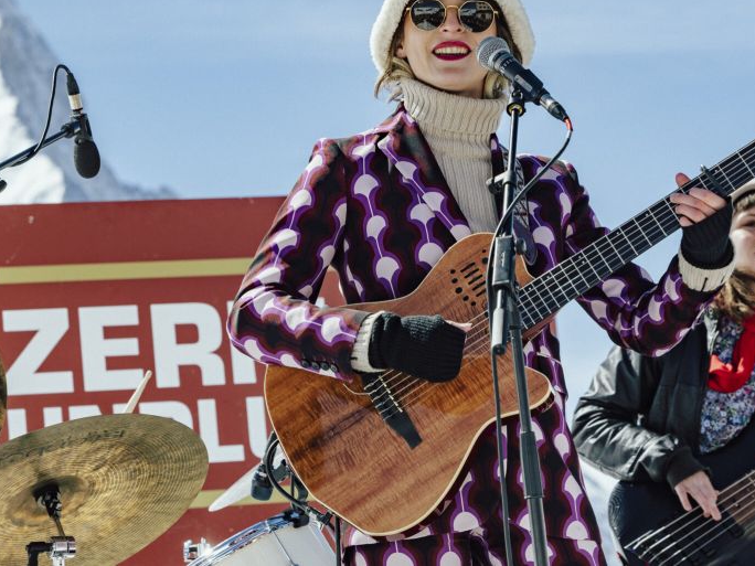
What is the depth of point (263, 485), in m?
4.141
